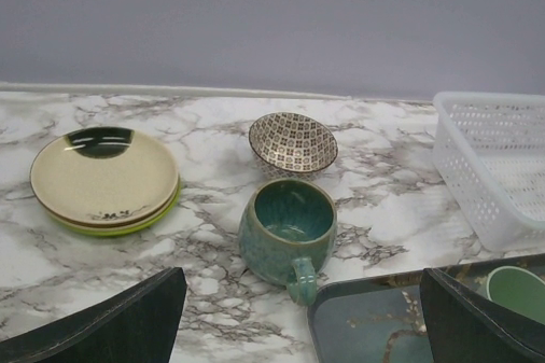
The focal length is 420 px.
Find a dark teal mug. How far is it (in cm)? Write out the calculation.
Pixel: (289, 221)
Edge pixels: (269, 281), (305, 182)
Size in the image = sqrt((305 - 269)^2 + (281 - 182)^2) = 105 px
Actual size ≈ 11.6 cm
Depth = focal length * actual size / size in the image = 420 * 11.6 / 105 = 46.4 cm
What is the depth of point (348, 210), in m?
0.573
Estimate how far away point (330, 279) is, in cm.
49.5
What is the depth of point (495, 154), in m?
0.729
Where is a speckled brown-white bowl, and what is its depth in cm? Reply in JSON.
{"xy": [293, 145], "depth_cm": 59.7}
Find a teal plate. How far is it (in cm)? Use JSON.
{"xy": [367, 329], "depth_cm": 45.8}
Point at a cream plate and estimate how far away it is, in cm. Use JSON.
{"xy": [97, 177], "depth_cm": 48.7}
